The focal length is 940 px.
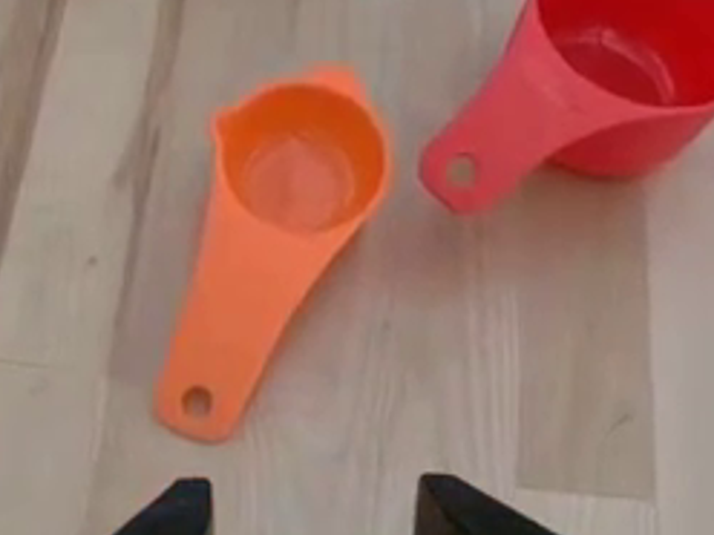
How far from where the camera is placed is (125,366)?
309 mm

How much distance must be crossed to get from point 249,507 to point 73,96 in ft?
0.565

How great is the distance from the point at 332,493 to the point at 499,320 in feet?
0.292

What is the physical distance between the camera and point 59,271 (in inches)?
12.59

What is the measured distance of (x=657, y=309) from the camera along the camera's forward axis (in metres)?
0.355

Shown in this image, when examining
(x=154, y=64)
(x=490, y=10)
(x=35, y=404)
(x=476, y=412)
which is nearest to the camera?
(x=35, y=404)

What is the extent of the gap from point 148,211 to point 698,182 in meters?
0.212

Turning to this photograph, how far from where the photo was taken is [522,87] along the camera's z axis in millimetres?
316

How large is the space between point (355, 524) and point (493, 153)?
0.128 m

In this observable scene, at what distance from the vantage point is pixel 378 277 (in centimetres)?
34.1

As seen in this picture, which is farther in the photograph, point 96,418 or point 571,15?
point 571,15

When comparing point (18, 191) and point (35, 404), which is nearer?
point (35, 404)

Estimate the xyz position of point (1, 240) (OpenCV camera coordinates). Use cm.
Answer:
(-12.8, -1.0, 32.1)

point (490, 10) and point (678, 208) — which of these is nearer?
point (678, 208)

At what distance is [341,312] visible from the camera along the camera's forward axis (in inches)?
13.10

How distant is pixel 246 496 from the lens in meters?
0.297

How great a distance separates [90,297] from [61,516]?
0.078 metres

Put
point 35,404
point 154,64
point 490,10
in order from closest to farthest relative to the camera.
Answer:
point 35,404, point 154,64, point 490,10

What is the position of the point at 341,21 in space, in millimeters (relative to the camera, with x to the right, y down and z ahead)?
(-8, -99, 391)

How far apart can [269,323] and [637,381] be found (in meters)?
0.134

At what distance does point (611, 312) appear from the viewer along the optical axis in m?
0.352

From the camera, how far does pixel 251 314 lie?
30.3 cm

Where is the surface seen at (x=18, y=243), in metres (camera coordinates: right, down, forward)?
(-0.121, -0.009, 0.322)
